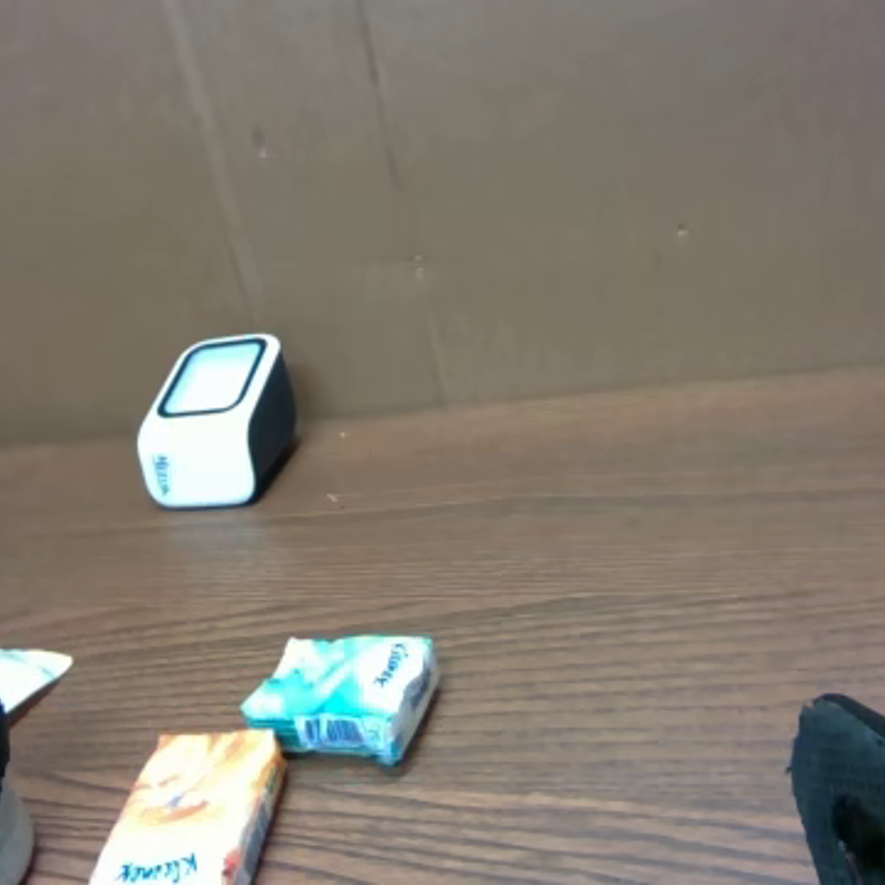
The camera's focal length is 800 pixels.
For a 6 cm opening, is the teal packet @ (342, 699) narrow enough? yes
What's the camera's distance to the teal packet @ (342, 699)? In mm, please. 324 mm
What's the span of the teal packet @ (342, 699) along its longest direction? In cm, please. 7.8 cm
